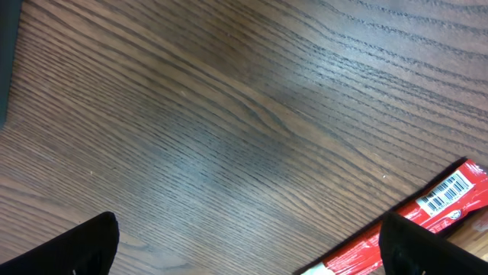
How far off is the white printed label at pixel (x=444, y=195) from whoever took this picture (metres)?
0.165m
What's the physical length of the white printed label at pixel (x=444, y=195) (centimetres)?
3.3cm
